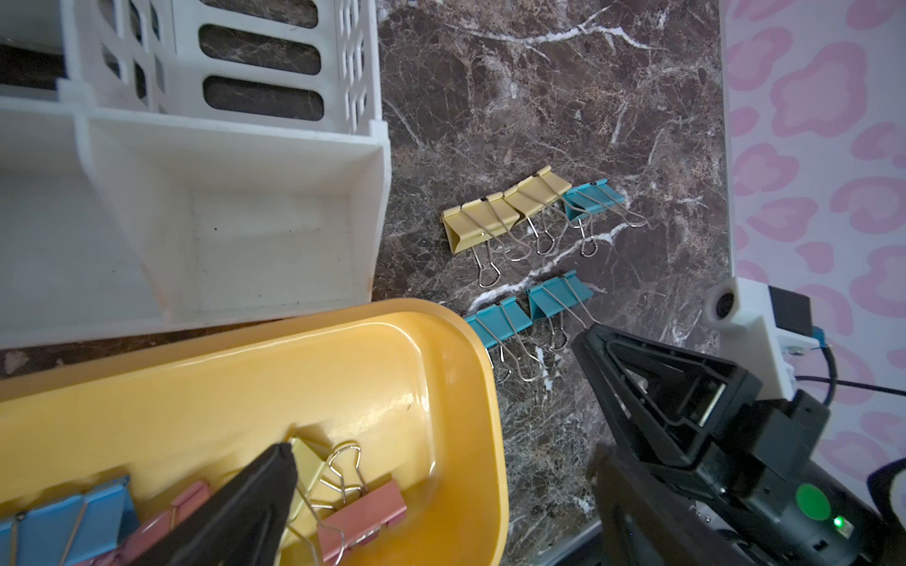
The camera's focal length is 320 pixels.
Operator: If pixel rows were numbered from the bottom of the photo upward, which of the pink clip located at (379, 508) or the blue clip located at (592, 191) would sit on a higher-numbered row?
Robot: The blue clip.
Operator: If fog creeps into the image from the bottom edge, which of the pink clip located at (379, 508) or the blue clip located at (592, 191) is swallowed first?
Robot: The pink clip.
